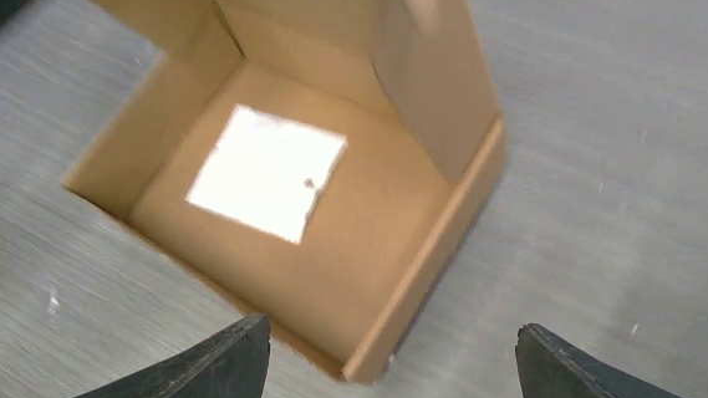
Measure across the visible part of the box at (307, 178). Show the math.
Real size ≈ 30.8 cm
Endpoints: (66, 178), (495, 178)
Apparent size = 495 - 66 = 429 px
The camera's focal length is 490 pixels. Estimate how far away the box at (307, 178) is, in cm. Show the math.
Depth = focal length × real size / apparent size = 490 × 30.8 / 429 = 35.2 cm
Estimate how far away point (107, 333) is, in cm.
37.5
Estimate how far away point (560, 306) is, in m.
0.345
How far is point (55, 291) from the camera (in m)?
0.389
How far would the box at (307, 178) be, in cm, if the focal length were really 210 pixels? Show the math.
Depth = focal length × real size / apparent size = 210 × 30.8 / 429 = 15.1 cm
